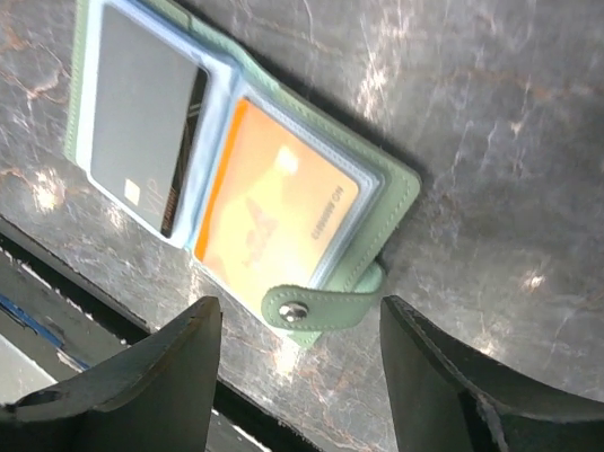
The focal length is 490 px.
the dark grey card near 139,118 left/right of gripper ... Left
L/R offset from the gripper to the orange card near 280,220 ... Left 0.008 m
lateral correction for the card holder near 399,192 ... Right
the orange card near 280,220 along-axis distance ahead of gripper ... 0.043 m
